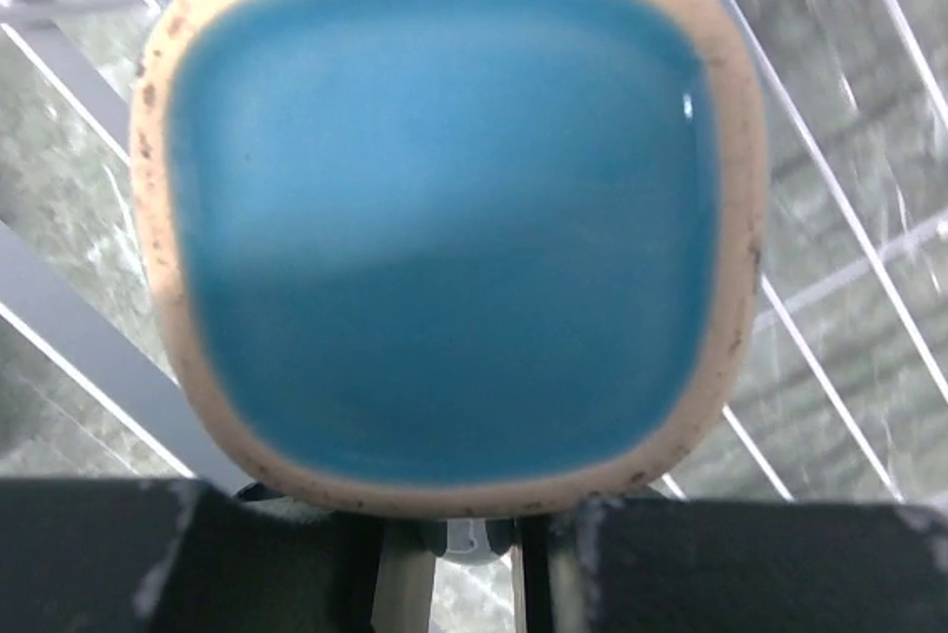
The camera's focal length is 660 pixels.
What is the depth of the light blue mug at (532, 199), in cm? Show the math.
Real size ≈ 5.1 cm
Edge pixels: (139, 239), (767, 176)
Apparent size = sqrt((767 - 139)^2 + (239 - 176)^2) = 631 px
Depth = focal length * real size / apparent size = 660 * 5.1 / 631 = 5.3 cm
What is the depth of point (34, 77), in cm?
21.1
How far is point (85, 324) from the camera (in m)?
0.124
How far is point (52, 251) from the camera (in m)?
0.240
